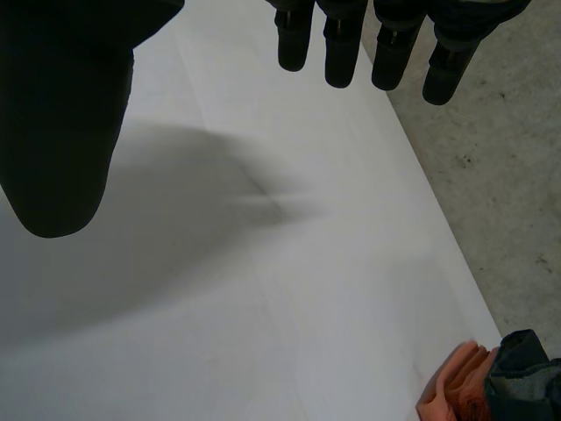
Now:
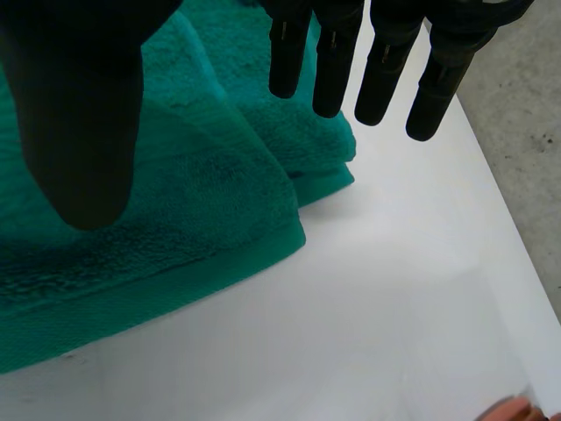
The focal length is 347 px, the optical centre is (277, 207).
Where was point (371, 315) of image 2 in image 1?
[385, 285]
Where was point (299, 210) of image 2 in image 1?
moved
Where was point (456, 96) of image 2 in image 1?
[400, 124]
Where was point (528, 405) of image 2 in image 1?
[476, 345]
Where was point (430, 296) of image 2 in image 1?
[413, 274]
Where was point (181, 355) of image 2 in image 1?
[303, 307]
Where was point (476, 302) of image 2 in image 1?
[436, 278]
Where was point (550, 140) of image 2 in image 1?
[468, 160]
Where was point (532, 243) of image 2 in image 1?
[460, 237]
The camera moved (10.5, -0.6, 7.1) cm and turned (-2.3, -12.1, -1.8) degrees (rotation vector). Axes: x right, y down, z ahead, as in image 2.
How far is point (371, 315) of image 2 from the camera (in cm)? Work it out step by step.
Same point in image 1: (385, 285)
Lens distortion: small
With the camera's turn undone = (385, 285) rotated by (2.3, 12.1, 1.8) degrees = (468, 282)
Parallax in x = 468 − 371 = 97 px
Pixels from centre = 468 − 277 = 191 px
Depth = (focal length × move right − pixels from centre × move ahead) ÷ parallax = (347 × 10.5 − 191 × 7.1) ÷ 97 = (3643.5 − 1356.1) ÷ 97 = 2287.4 ÷ 97 = 23.6 cm
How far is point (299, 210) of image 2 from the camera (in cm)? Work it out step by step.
Same point in image 1: it moved, so can't triangulate
Estimated depth ≈ 22.5 cm
